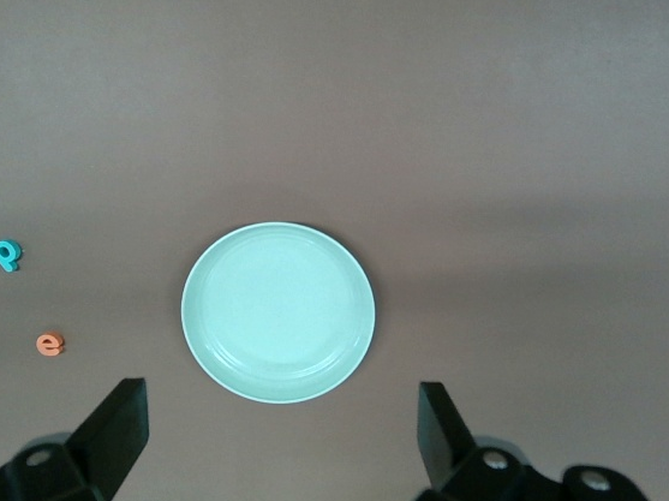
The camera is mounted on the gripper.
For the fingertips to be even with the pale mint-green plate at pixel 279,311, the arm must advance 326 millimetres.
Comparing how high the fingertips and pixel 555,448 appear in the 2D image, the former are higher.
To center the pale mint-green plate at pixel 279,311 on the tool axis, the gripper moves 27 millimetres left and 73 millimetres down.
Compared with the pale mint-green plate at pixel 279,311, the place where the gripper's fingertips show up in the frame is lower.
